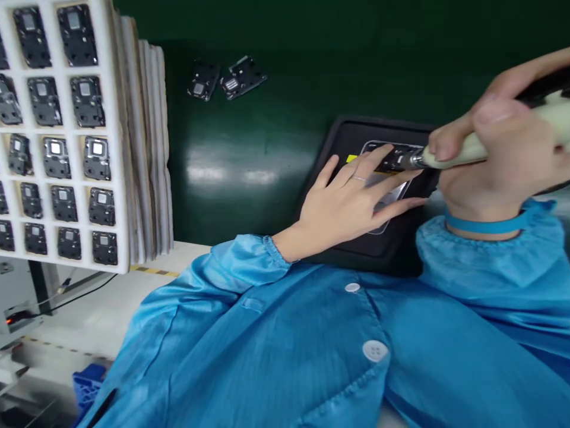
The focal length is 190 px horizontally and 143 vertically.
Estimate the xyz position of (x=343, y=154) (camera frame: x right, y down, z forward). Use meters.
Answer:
(0.076, -0.109, 0.289)

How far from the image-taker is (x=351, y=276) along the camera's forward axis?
322 millimetres

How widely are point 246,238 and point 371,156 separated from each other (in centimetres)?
21.4

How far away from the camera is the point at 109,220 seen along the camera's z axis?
8.76 inches

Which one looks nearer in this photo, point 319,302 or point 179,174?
point 319,302

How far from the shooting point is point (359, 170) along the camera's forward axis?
0.849 ft

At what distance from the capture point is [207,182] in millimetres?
306

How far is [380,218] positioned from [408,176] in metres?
0.081

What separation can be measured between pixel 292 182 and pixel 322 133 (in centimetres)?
9.7

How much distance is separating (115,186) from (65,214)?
0.112 m

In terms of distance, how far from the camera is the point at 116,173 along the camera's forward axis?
0.672 feet

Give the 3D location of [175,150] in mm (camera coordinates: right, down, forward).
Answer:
(-187, -145, 301)

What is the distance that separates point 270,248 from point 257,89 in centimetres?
30.1

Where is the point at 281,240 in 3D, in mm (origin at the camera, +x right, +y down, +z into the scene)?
(-6, 49, 270)

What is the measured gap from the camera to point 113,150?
19.7 centimetres

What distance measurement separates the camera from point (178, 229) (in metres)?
0.327

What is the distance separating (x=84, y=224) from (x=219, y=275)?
220mm

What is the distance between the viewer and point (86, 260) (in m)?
0.231

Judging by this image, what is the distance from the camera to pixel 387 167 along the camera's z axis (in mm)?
291
